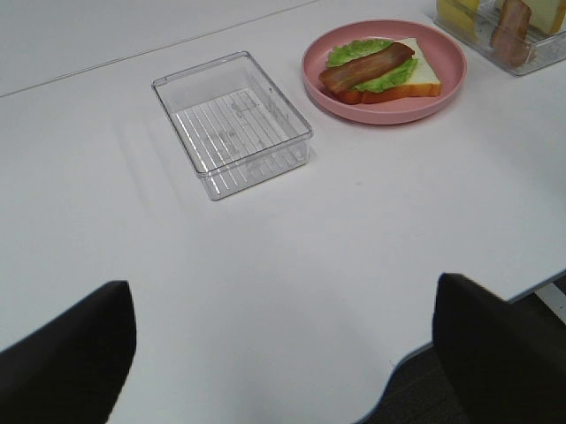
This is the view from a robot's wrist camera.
- true distance the point at (485,330) to the point at (528,56) (cm): 56.6
- true distance the point at (485,121) to the point at (405,173) (cm): 13.3
- true distance the point at (411,124) to the point at (297,143) (cm): 15.9
